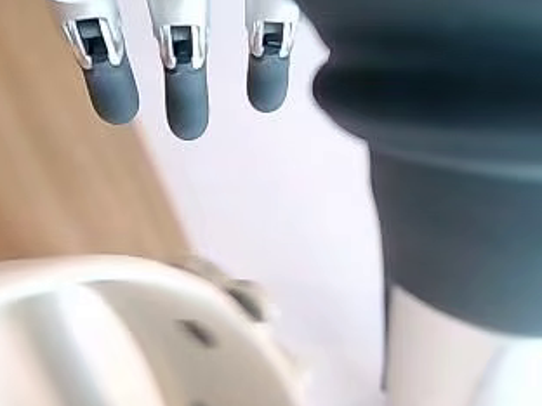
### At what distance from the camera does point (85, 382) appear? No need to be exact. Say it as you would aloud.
Fourteen centimetres.

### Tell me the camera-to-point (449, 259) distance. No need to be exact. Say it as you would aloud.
Seven centimetres.

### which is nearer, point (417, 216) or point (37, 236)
Point (417, 216).

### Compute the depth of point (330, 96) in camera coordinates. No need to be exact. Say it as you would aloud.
Six centimetres.

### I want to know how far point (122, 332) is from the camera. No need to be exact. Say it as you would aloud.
Fourteen centimetres.

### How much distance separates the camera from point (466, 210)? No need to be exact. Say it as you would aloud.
Six centimetres.

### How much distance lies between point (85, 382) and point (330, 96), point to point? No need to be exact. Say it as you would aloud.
Eleven centimetres.

